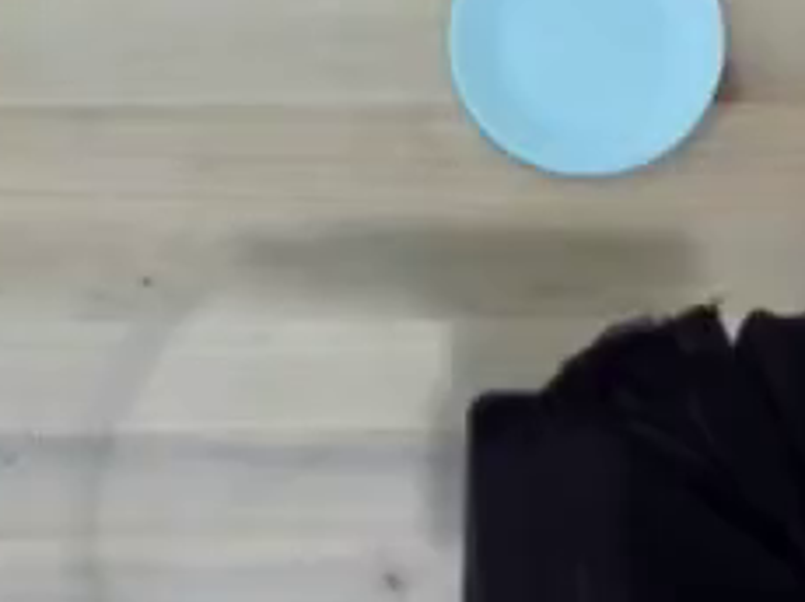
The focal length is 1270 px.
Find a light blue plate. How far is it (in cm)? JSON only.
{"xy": [586, 12], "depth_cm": 53.6}
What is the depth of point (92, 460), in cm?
53.0
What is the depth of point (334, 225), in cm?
53.5
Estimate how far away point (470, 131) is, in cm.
53.7
